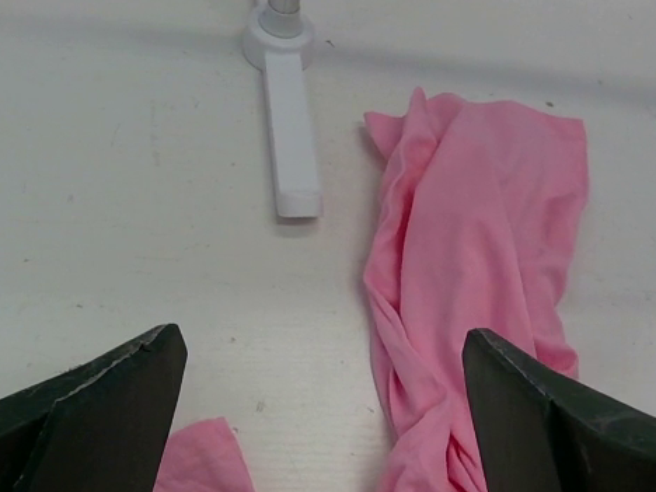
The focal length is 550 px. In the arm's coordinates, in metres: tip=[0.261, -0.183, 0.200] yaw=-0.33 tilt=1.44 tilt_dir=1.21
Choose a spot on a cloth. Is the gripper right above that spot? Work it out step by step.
Cloth: at (484, 188)
Where the gripper would land: (260, 479)
Gap right in the picture ≈ 0.124 m
Gap up in the picture ≈ 0.174 m
Picture right, in the arm's axes = (cos(yaw), sin(yaw)) = (cos(-0.33), sin(-0.33)) = (0.946, -0.324)
Picture up, in the arm's axes = (-sin(yaw), cos(yaw)) = (0.324, 0.946)
Move = gap right × picture right + gap up × picture up = 0.124 × (0.946, -0.324) + 0.174 × (0.324, 0.946) = (0.174, 0.124) m
Target = tip + move = (0.261, -0.183) + (0.174, 0.124) = (0.435, -0.059) m
Distance to move = √(0.174² + 0.124²) = 0.214 m
Lined up (within 0.02 m)? 0.214 ≥ 0.02, so no
